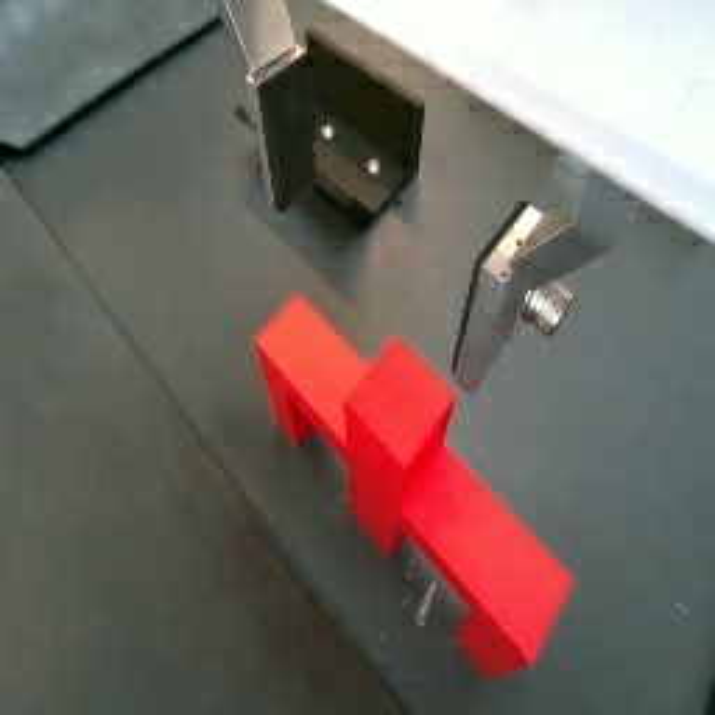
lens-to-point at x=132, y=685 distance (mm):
152
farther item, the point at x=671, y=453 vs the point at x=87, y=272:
point at x=87, y=272
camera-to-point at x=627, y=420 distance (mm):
264
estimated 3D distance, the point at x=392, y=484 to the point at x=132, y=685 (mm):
107
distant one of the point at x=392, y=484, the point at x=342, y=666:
point at x=342, y=666
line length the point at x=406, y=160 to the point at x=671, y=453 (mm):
236
